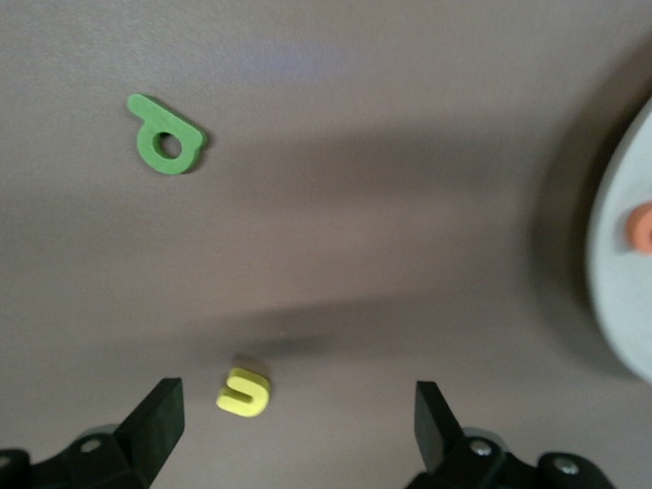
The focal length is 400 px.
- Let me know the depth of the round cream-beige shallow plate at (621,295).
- That's 19.9 centimetres.
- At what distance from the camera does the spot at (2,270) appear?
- It's about 18.6 centimetres away.
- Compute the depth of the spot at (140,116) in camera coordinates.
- Somewhere near 15.8 centimetres.
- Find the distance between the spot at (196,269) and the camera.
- 19.1 centimetres, roughly.
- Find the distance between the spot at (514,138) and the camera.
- Looks like 17.7 centimetres.
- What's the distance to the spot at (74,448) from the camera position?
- About 10.2 centimetres from the camera.
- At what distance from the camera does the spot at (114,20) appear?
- It's about 15.4 centimetres away.
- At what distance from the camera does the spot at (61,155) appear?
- It's about 17.0 centimetres away.
